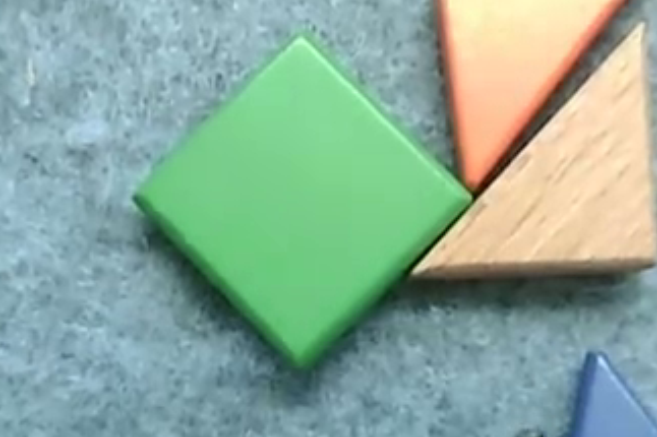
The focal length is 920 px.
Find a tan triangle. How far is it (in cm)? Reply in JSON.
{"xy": [570, 208], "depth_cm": 12.9}
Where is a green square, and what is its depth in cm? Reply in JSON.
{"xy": [300, 198], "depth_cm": 12.9}
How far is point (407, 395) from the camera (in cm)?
13.6
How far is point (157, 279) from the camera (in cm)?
13.9
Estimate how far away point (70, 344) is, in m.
0.138
